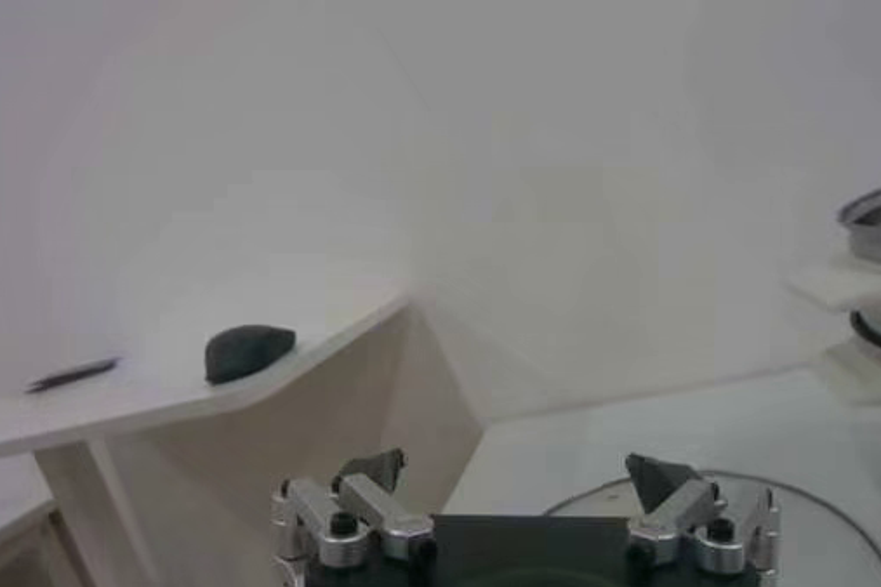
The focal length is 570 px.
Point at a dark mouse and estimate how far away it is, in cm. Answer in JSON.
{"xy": [245, 346], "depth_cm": 54.2}
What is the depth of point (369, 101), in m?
0.720
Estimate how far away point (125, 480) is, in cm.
103.0
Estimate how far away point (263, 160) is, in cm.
77.9
